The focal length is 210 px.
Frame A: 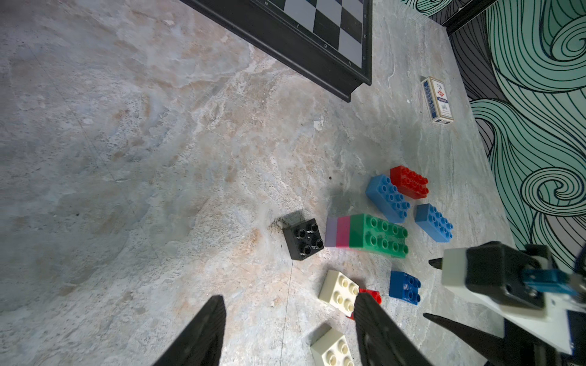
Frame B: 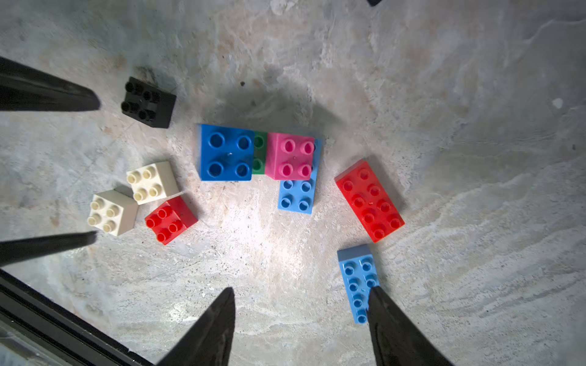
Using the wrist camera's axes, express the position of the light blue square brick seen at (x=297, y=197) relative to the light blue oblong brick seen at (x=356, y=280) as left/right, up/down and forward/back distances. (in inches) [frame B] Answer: 2.2 inches left / 2.8 inches up / 0.4 inches back
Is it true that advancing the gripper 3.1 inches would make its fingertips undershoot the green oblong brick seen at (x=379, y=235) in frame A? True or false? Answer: true
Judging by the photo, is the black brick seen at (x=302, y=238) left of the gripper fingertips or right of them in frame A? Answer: right
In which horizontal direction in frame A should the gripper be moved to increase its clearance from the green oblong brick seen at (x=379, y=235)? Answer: left
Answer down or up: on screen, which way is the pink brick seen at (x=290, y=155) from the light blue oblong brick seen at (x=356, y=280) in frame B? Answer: up
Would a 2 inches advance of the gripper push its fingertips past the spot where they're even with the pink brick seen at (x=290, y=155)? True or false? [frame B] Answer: false
